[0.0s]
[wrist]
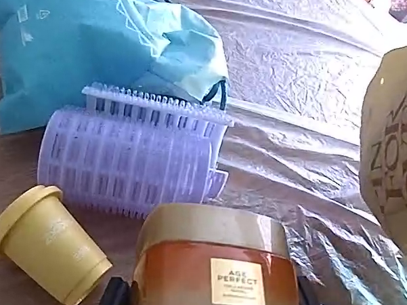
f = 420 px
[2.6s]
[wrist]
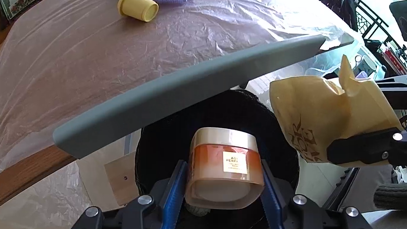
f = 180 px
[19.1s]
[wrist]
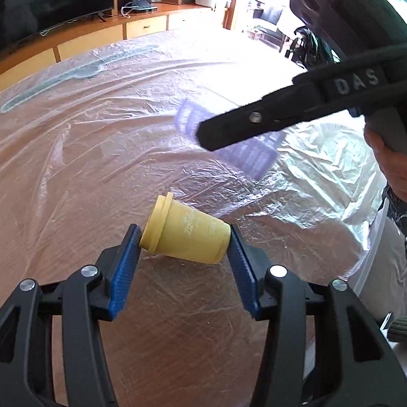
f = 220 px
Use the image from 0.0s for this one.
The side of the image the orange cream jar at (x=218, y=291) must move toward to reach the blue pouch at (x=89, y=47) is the left.
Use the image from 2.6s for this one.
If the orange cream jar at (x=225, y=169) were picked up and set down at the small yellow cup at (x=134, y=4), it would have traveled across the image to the left.
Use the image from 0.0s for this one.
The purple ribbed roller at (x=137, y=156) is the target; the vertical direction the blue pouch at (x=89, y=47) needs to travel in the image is down.
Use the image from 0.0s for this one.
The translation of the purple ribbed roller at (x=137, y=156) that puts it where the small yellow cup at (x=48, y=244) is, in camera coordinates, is 2.9 centimeters left, 3.3 centimeters down and 2.5 centimeters back.
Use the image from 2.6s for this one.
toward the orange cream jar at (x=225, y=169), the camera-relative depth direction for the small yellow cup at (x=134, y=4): closer
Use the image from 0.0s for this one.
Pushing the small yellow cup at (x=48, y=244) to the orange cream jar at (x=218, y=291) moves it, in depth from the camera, closer
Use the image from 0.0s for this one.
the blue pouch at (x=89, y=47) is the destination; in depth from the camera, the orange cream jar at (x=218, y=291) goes farther
